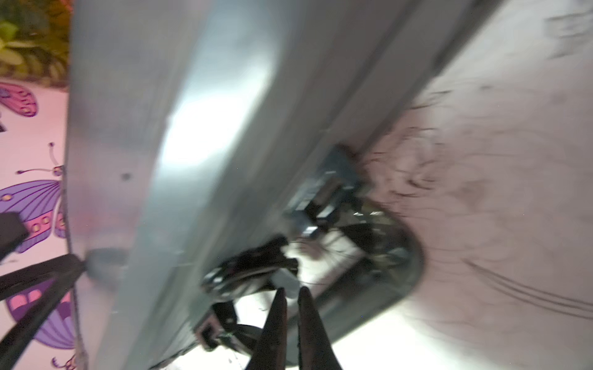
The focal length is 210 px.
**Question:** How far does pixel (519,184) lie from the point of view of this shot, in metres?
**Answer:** Approx. 0.082 metres.

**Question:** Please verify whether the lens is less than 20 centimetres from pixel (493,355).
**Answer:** Yes.

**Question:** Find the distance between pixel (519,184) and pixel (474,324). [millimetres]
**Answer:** Approx. 59 millimetres.

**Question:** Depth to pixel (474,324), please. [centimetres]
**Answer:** Approx. 9.1 centimetres.

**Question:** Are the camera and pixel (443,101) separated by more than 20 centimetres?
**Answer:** No.

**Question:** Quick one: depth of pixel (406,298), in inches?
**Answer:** Approx. 4.2 inches.

